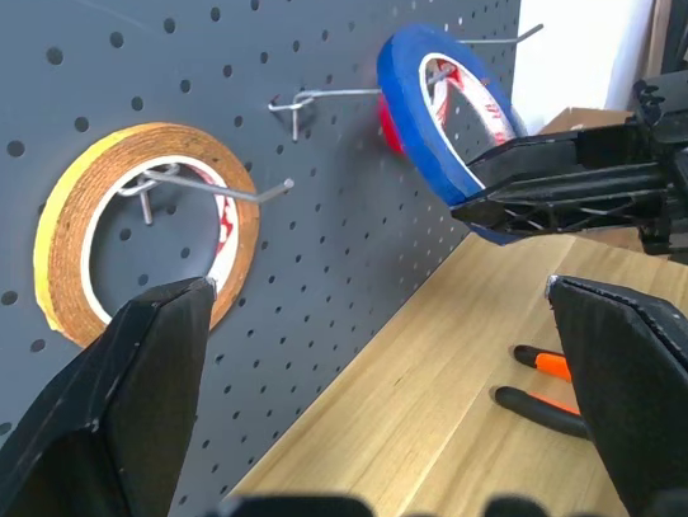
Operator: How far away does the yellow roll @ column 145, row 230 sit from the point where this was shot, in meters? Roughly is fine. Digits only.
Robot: 0.23
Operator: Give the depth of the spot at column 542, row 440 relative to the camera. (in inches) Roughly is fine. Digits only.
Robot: 13
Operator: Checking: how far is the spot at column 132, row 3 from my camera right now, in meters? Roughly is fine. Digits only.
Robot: 0.19
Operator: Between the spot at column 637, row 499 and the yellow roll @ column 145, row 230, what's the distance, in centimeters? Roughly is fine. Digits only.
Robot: 21
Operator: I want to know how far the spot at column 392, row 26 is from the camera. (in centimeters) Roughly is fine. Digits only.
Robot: 34
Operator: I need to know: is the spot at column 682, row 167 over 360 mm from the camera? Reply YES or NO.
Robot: NO.
